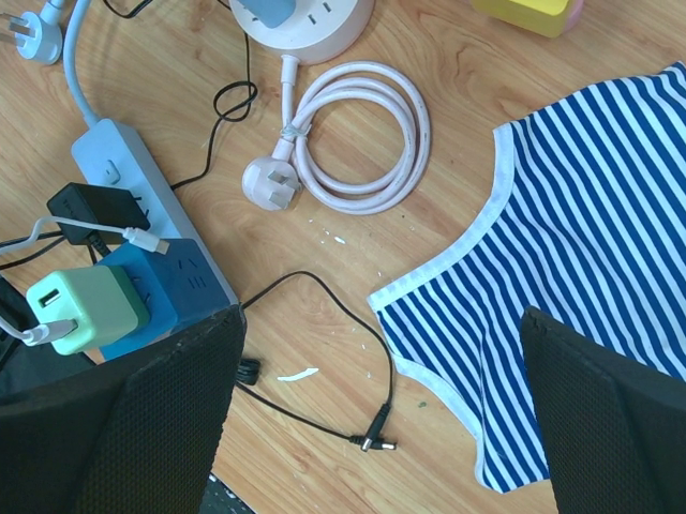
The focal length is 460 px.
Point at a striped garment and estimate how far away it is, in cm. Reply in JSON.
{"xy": [642, 232], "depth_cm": 28.5}
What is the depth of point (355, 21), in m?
0.313
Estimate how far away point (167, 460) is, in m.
0.099
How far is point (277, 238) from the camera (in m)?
0.349
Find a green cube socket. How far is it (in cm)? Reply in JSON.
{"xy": [87, 295], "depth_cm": 23.7}
